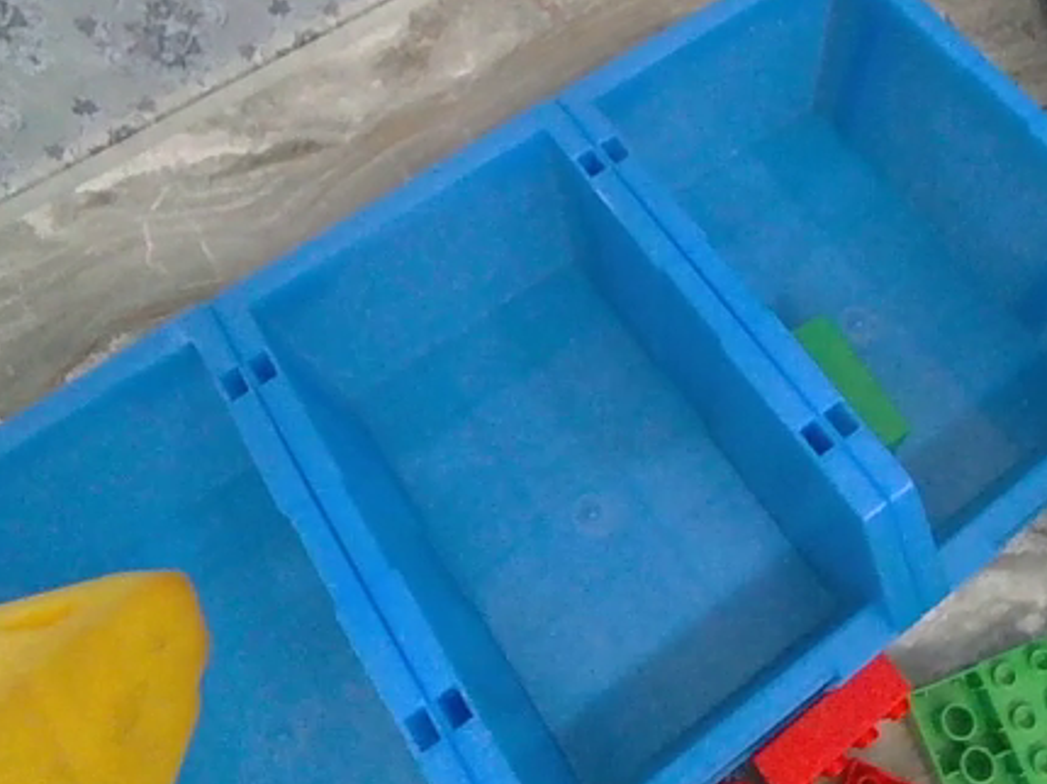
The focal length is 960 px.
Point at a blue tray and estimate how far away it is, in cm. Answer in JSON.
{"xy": [1014, 164], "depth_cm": 39.5}
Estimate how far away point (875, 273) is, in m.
0.467
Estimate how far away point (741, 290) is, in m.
0.347
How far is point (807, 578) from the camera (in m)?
0.405
